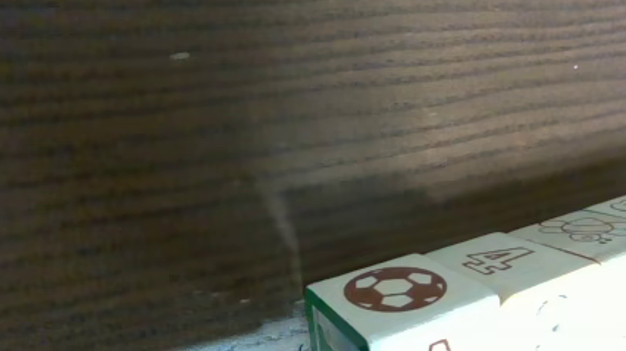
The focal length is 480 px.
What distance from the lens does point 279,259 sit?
10.5 cm

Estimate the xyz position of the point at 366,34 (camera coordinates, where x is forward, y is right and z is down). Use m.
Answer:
(0.107, 0.012, -0.031)

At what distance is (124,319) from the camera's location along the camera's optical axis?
3.64 inches

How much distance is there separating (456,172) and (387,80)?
3.1 centimetres

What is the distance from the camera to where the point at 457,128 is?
120 mm

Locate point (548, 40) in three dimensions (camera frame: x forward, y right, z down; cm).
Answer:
(12.9, 6.3, -3.6)

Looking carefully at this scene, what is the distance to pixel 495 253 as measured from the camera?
0.113 metres

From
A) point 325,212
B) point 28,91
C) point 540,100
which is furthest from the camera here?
point 540,100

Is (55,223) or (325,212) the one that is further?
(325,212)

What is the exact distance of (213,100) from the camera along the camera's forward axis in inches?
3.74

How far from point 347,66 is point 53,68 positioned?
5.7 cm

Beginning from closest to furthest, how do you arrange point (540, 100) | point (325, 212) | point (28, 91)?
1. point (28, 91)
2. point (325, 212)
3. point (540, 100)

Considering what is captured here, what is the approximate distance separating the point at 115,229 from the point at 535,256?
0.299ft

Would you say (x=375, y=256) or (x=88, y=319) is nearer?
(x=88, y=319)

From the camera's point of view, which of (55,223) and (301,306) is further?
(301,306)

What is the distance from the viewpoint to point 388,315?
0.088m

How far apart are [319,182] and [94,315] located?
53mm

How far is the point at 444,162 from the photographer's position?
120 millimetres

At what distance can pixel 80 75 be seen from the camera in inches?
3.35

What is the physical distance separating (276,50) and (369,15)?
0.076 feet

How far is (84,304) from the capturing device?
3.51 inches

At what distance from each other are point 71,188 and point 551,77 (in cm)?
12.1

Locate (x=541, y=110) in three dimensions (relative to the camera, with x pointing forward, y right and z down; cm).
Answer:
(13.1, 6.2, -1.7)
